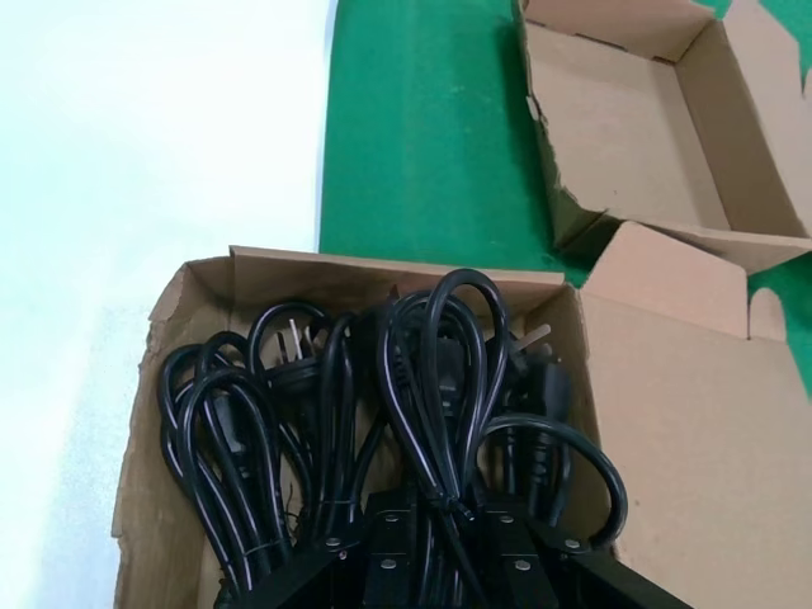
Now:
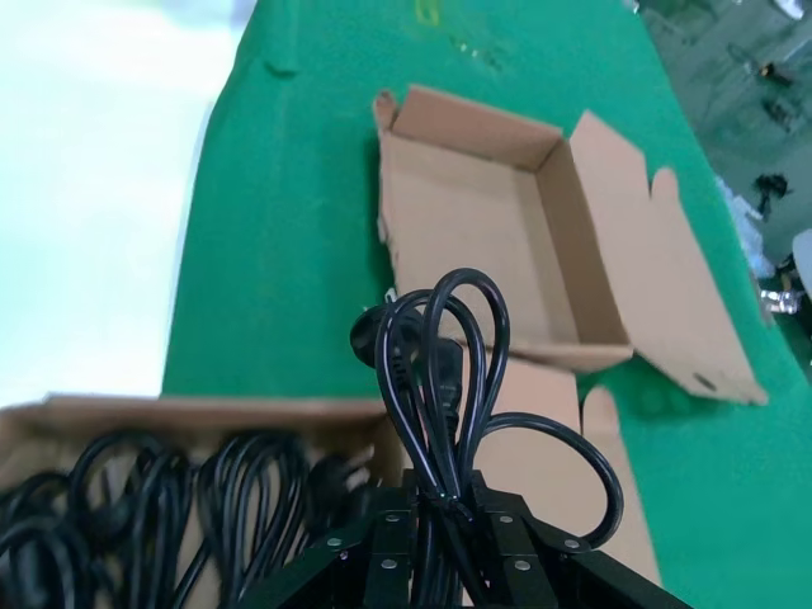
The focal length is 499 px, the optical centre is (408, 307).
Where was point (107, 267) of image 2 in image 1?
[254, 146]
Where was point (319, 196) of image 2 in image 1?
[454, 82]
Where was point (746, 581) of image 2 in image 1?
out of view
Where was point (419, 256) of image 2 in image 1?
[561, 148]
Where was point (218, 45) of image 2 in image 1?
out of view
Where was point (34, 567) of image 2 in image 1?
[231, 418]
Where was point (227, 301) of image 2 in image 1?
[374, 183]
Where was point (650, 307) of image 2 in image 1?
out of view
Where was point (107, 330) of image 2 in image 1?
[261, 207]
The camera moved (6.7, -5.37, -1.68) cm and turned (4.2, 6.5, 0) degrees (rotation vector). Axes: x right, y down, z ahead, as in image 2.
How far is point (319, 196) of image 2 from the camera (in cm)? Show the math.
In image 1: (454, 82)
Lens distortion: small
With the camera's turn undone = (454, 82) rotated by (-4.2, -6.5, 0) degrees = (397, 125)
Shift in x = 397 - 319 = 78 px
Pixels from centre = 397 - 408 = -11 px
Depth = (focal length * move right - pixels from centre * move ahead) / shift = (499 * 6.7 - (-11) * (-1.68)) / 78 = (3343.3 - 18.48) / 78 = 3324.82 / 78 = 42.6 cm
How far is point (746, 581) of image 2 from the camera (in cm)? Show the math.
In image 1: out of view, so can't triangulate
Depth: about 40.8 cm
